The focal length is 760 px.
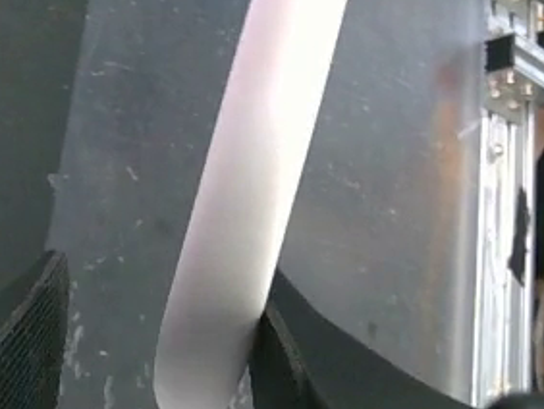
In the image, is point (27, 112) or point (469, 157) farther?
point (469, 157)

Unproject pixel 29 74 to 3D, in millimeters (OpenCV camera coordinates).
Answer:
(-126, -68, 381)

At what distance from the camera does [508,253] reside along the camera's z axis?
67.7 cm

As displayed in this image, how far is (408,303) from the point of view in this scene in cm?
58.1

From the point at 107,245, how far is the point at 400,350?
25.9 centimetres

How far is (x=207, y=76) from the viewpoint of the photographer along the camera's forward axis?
46.4 cm

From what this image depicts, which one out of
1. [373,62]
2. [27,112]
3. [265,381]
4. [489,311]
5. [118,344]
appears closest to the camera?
[265,381]

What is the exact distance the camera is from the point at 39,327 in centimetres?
11.7

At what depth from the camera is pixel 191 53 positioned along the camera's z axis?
0.457 metres

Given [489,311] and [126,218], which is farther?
[489,311]

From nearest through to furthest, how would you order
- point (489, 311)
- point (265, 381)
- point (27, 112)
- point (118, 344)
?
point (265, 381)
point (27, 112)
point (118, 344)
point (489, 311)

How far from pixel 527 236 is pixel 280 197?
62.4 cm

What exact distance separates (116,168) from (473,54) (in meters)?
0.384

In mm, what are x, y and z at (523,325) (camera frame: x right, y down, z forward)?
(215, 103, 683)

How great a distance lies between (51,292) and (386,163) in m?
0.469

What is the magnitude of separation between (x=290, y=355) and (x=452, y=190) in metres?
0.556

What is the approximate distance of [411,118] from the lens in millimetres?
604

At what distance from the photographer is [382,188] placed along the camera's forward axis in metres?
0.571

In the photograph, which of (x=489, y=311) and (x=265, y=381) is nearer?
(x=265, y=381)

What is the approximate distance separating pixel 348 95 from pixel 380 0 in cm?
9.2

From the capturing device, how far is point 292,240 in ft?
1.646

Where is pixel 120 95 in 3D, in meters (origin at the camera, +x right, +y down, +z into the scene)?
(-0.086, -0.061, 0.419)

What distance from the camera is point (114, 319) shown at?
40.2 cm
